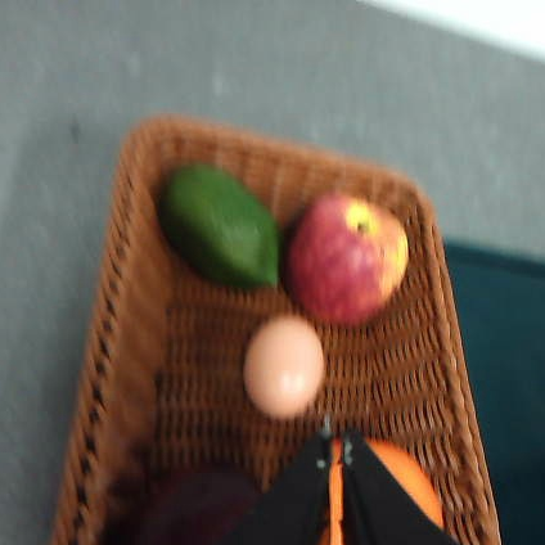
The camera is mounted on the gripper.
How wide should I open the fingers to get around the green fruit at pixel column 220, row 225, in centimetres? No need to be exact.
About 5 cm.
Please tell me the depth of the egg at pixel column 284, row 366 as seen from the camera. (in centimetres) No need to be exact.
Roughly 30 cm from the viewpoint.
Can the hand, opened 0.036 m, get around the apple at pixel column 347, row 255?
no
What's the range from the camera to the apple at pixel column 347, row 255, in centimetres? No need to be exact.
Roughly 32 cm.
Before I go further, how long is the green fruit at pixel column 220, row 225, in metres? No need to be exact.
0.09 m end to end.
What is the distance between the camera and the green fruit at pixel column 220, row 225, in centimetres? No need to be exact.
Looks like 32 cm.
